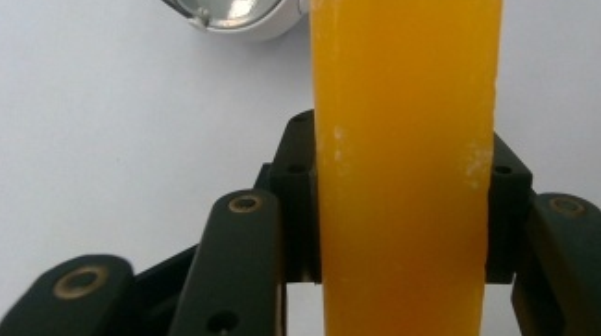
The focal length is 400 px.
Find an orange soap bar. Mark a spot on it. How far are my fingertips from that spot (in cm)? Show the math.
Where the fingertips would meet: at (374, 136), depth ≈ 10.8 cm
Orange soap bar: at (404, 28), depth ≈ 7.0 cm
Forward = object depth − fingertip depth = 7.0 − 10.8 = -3.8 cm
Right of the fingertips ≈ 0.4 cm
Down from the fingertips ≈ -1.7 cm
Straight-line distance = √(forward² + right² + down²) = √((-3.8)² + 0.4² + (-1.7)²) = 4.2 cm
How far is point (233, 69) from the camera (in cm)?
23.7
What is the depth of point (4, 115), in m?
0.260
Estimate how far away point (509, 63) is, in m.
0.213
